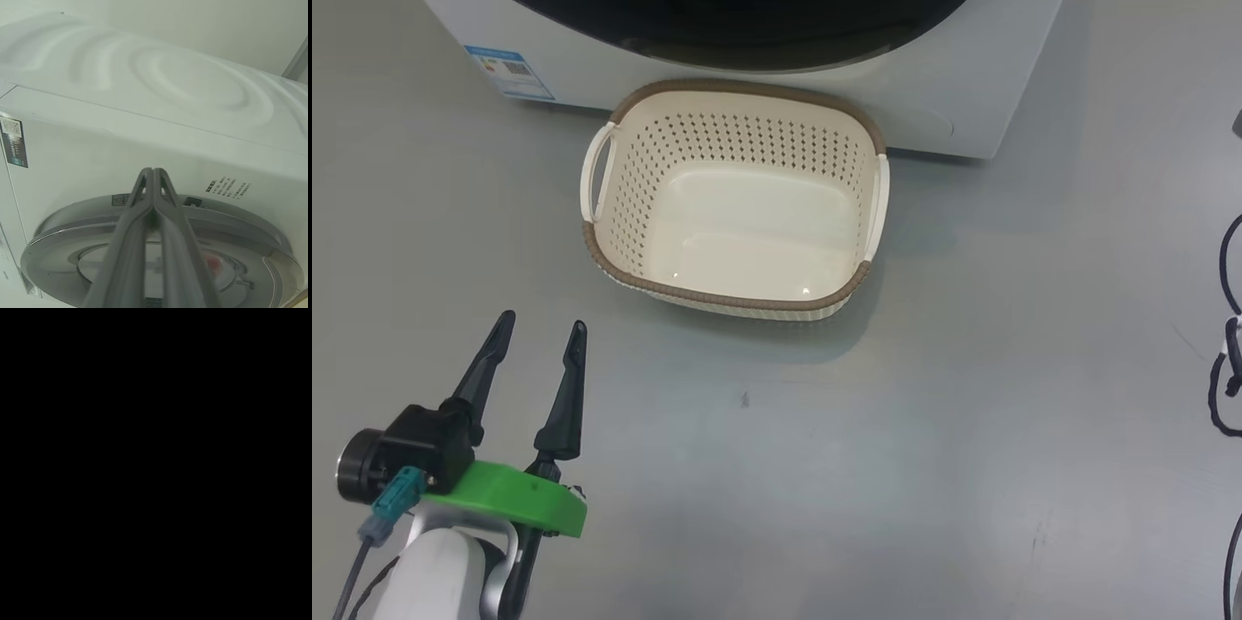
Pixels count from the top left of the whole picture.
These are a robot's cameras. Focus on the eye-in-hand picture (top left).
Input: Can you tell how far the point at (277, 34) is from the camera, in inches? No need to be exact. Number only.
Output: 28
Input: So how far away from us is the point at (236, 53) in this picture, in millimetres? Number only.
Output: 740
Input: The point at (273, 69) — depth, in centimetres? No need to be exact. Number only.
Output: 77
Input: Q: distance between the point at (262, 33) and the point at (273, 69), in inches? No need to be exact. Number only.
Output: 5
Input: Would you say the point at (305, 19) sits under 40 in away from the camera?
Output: yes
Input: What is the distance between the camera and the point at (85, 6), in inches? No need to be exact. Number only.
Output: 26
